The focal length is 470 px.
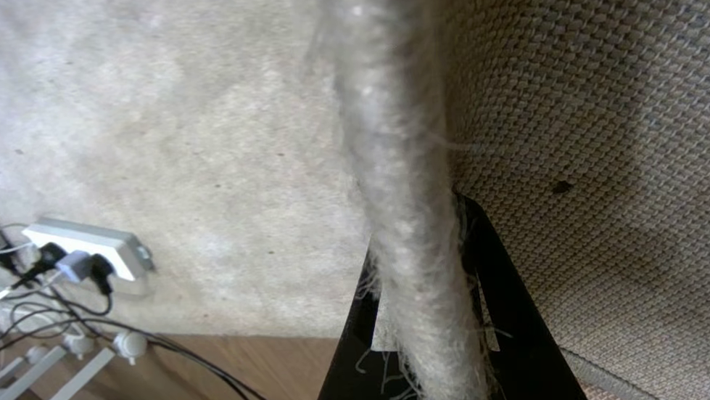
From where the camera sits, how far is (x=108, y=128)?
475 millimetres

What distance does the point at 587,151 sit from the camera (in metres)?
0.163

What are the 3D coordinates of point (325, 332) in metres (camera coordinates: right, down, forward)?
(-0.031, 0.148, 0.525)

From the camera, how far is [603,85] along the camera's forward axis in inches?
5.98

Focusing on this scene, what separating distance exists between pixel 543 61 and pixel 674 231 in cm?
8.0

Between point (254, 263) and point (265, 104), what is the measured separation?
201 millimetres

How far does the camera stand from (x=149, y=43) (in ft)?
1.247

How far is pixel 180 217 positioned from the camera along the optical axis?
517 millimetres

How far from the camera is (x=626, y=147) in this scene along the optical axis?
0.158 meters

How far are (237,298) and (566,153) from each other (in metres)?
0.478

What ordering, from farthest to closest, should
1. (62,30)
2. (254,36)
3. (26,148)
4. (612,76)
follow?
(26,148) → (62,30) → (254,36) → (612,76)

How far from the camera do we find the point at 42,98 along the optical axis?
0.495 m

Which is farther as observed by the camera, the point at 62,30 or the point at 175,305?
the point at 175,305

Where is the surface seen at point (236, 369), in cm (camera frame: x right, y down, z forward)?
(-17.6, 25.6, 71.8)

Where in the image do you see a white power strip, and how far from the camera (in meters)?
[85,247], 0.601 meters

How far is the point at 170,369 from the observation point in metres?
0.879

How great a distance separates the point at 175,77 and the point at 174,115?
0.129ft

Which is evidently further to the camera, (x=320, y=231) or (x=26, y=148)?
(x=26, y=148)

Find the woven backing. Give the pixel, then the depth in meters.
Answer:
(650, 144), 0.154 meters
